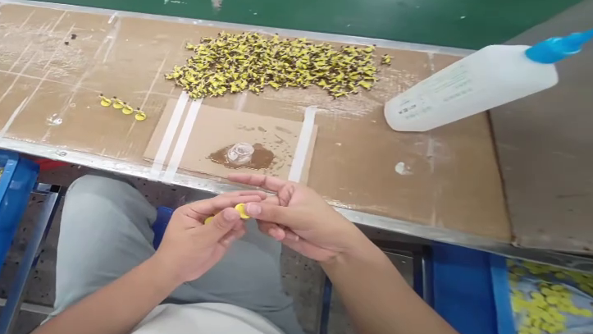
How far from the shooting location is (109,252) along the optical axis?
0.334 meters

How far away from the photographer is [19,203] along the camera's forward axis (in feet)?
1.278

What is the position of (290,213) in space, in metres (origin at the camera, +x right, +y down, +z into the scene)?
(-0.006, 0.058, 0.271)

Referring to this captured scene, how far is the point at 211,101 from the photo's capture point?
41.6 cm

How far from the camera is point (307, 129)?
1.499ft

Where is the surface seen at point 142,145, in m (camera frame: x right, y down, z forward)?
(-0.218, -0.041, 0.350)

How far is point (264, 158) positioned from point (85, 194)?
299 millimetres

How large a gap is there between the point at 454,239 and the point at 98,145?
1.711 feet

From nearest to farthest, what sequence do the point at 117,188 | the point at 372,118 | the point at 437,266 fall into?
the point at 117,188, the point at 372,118, the point at 437,266

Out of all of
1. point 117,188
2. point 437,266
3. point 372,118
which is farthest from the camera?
point 437,266

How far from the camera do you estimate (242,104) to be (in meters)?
0.438

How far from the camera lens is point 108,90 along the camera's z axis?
351 millimetres

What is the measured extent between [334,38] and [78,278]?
0.697m

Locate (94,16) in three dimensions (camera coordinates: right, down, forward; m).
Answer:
(-0.361, -0.401, 0.379)

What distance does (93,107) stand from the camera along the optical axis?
13.08 inches

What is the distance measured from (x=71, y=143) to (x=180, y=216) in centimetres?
25.1

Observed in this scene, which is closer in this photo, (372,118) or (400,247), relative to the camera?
(372,118)

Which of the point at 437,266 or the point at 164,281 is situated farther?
the point at 437,266

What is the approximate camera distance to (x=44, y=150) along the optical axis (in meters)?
0.284

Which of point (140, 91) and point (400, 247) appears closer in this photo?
point (140, 91)

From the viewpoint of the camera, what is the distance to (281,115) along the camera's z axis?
45.3 centimetres

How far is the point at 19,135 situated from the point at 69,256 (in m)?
0.277

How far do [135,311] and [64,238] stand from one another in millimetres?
212
